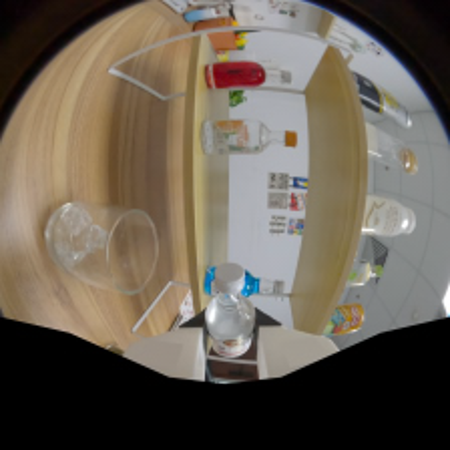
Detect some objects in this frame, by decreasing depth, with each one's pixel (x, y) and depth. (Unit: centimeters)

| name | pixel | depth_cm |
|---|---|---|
| blue bottle | [252, 284] | 20.5 |
| wooden shelf | [205, 177] | 19.0 |
| wooden shelf | [338, 157] | 16.9 |
| clear glass cup | [103, 246] | 8.5 |

